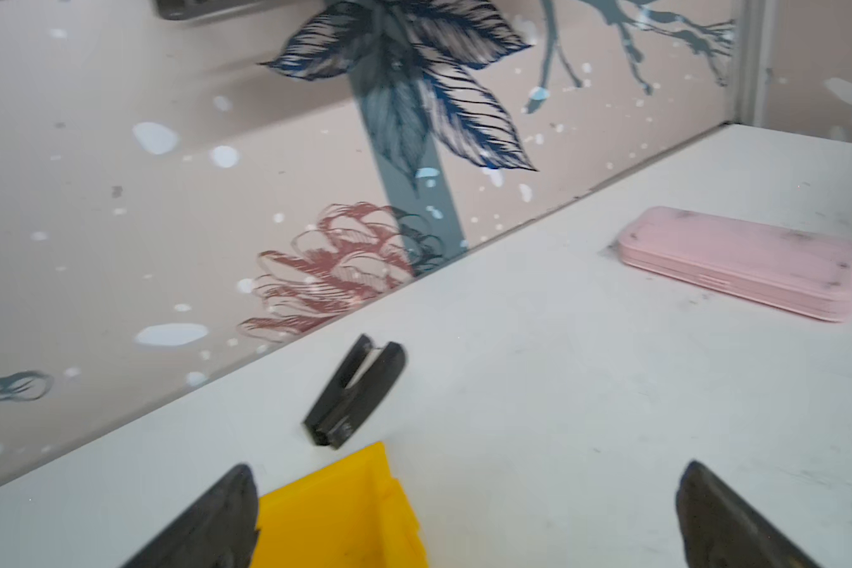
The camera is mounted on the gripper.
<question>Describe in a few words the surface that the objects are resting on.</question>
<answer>a plain white tabletop</answer>
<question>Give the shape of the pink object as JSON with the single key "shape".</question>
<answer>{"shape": "flat rectangle with rounded corners"}</answer>
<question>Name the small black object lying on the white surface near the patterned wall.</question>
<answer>a stapler</answer>
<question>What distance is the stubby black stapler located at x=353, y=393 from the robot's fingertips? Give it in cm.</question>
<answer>~30.5 cm.</answer>
